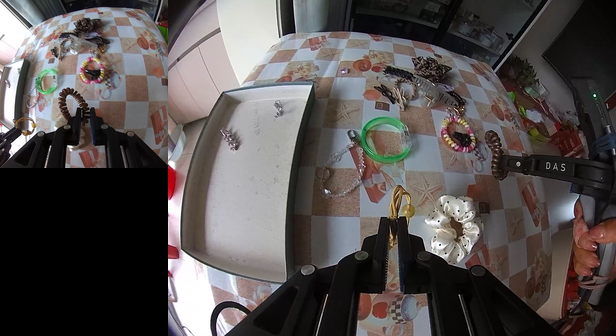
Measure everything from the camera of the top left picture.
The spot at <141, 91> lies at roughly 176mm from the camera.
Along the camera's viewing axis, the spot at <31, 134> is 218mm out.
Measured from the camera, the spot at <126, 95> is 185mm away.
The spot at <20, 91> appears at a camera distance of 257mm.
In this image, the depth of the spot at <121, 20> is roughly 249mm.
